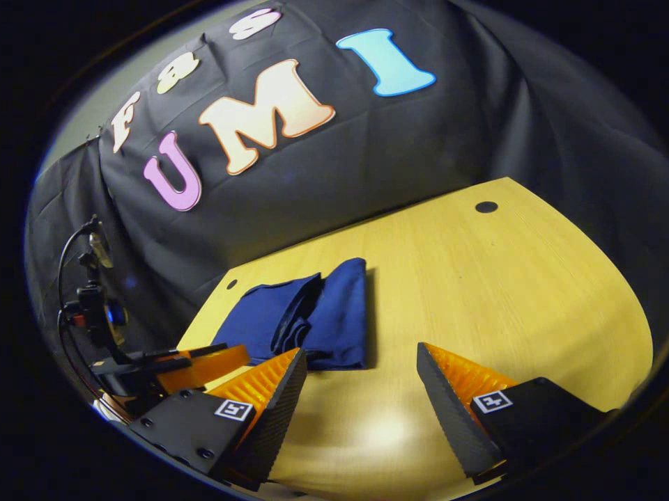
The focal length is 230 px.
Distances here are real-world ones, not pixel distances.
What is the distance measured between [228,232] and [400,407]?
0.765m

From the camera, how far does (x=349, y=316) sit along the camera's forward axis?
1.078ft

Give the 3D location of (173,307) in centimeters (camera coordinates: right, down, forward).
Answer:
(-93.0, 35.1, 99.1)

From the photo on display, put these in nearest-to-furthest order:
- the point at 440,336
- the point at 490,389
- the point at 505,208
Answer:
the point at 490,389
the point at 440,336
the point at 505,208

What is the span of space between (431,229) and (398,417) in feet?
1.386

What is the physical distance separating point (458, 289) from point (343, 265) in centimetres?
22.7

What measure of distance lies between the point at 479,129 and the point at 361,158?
344 mm

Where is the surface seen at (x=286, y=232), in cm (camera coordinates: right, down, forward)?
(-15.6, -6.6, 71.4)

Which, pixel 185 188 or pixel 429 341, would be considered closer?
pixel 429 341

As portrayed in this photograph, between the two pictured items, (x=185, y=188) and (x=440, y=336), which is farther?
(x=185, y=188)

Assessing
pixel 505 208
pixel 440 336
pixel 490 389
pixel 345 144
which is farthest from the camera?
pixel 345 144

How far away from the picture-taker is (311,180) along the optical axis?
0.593 meters

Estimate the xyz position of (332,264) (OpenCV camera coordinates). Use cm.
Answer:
(-0.5, 4.0, 55.4)

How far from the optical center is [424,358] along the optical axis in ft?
0.391

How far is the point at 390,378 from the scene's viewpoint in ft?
0.796

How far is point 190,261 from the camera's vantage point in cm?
83.7

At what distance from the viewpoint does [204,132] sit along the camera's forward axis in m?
0.522

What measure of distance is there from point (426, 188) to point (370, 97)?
32.2 cm

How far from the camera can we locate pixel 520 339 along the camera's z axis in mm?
177

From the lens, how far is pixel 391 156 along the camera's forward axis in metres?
0.516

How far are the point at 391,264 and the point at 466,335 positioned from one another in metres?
0.236

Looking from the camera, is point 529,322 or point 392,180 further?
point 392,180

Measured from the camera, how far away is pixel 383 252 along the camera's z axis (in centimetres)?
49.0
